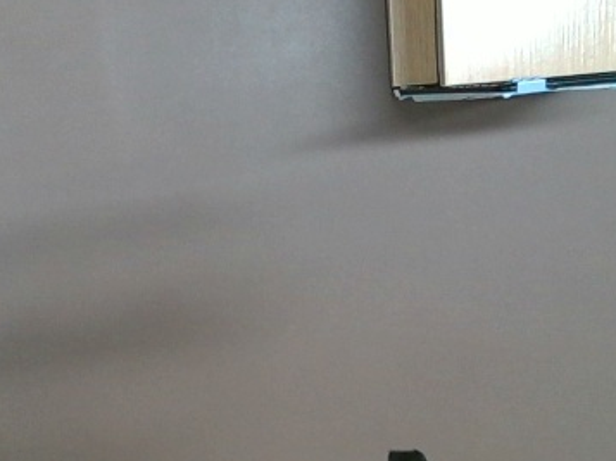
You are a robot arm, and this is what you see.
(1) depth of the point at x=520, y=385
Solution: Close to 68 cm.
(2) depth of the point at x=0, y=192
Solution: Close to 58 cm.
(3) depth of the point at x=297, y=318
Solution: Close to 64 cm.
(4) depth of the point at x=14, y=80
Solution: Close to 57 cm.
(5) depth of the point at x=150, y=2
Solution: Close to 57 cm.
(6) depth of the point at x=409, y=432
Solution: Close to 67 cm.
